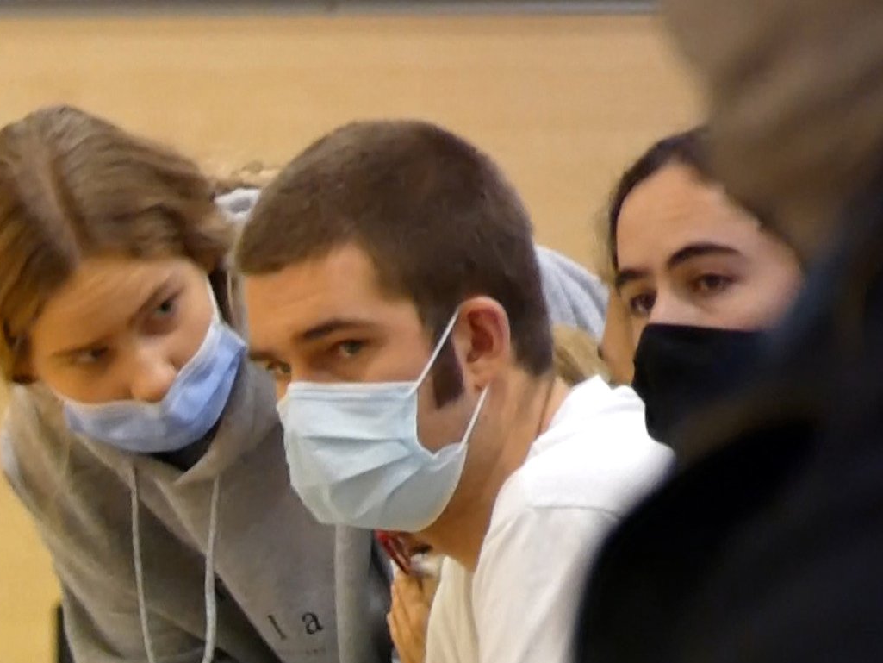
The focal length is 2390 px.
Of the mask ear loop at pixel (432, 366) and the gray hoodie at pixel (265, 616), the one with the larger depth is the gray hoodie.
